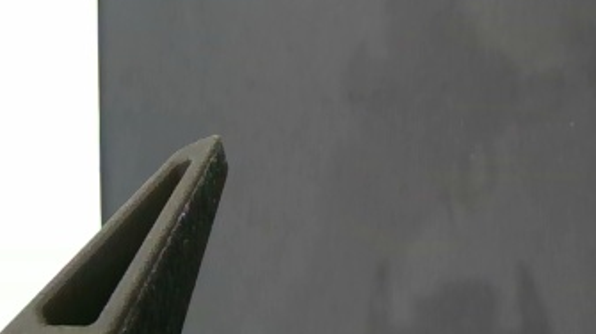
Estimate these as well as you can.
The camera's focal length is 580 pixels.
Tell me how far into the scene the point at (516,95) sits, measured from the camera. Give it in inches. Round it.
The camera is 17 in from the point at (516,95).
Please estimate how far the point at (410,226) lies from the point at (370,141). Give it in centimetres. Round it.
About 7 cm apart.
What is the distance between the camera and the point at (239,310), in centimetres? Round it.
Roughly 46 cm.
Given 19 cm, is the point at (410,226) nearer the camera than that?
No
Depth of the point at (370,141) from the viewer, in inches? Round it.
Maybe 18 in.
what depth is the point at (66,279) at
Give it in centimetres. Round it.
Somewhere near 9 cm.
